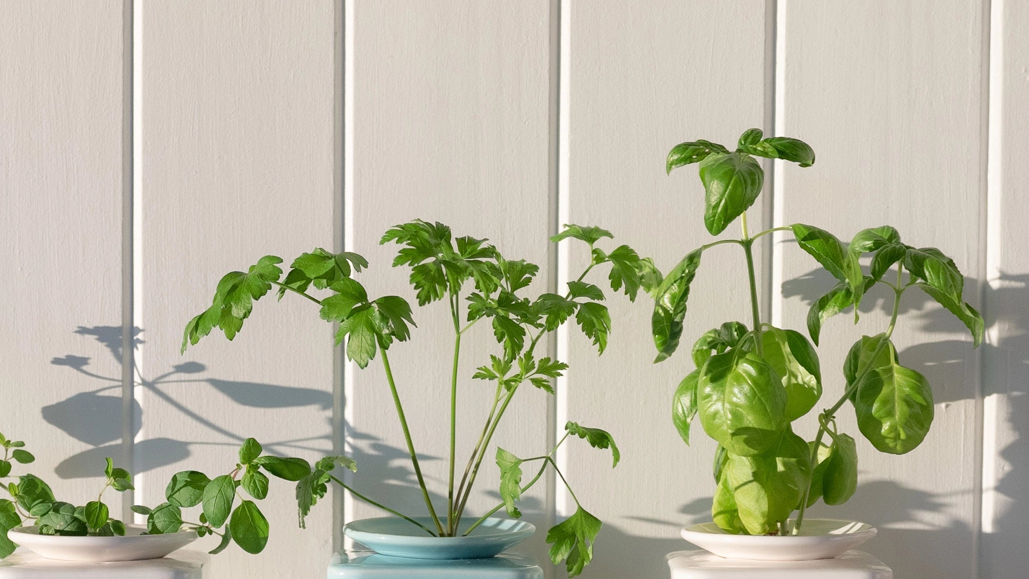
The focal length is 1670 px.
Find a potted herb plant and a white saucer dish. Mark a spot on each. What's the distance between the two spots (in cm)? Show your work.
Potted herb plant: pixel (765, 472), depth ~ 77.2 cm
White saucer dish: pixel (782, 545), depth ~ 77.3 cm
Offset in the image plane ~ 3.5 cm
Depth offset = 77.3 - 77.2 = 0.1 cm
Straight-line distance = sqrt(offset in the image plane**2 + depth offset**2) = sqrt(3.5**2 + 0.1**2) = 3.5 cm
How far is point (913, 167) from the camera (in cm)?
86.1
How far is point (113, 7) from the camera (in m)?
0.874
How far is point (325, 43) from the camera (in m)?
0.870
